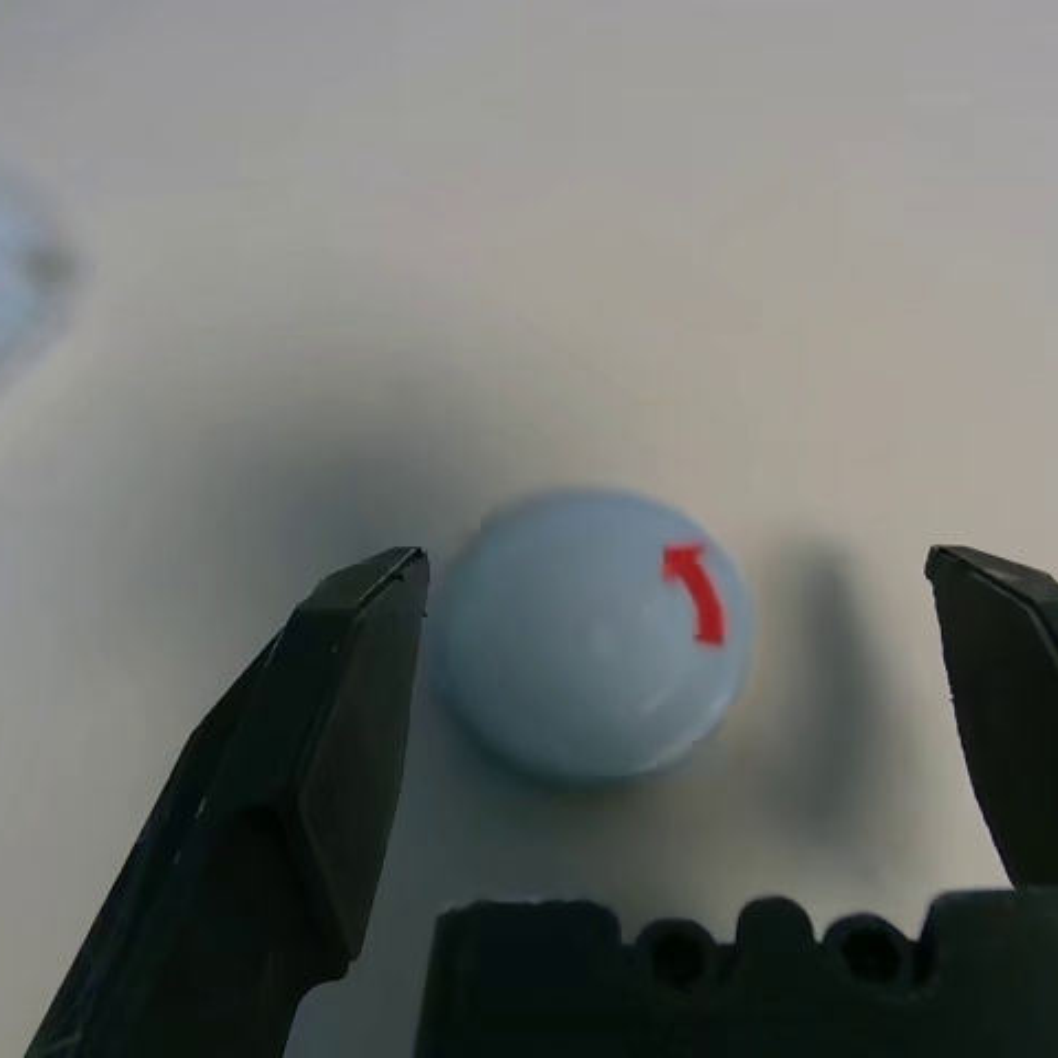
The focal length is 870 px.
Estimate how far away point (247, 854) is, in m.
0.078
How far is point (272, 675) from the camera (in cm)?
9.2
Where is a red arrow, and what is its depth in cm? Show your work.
Position in the image: (682, 567)
Opposite edges: (678, 548), (710, 644)
Size in the image = √((710 - 678)² + (644 - 548)²) = 101 px
True size ≈ 1.8 cm
Distance from the camera = focal length · true size / size in the image = 870 · 1.8 / 101 = 15.5 cm
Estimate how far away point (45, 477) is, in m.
0.169
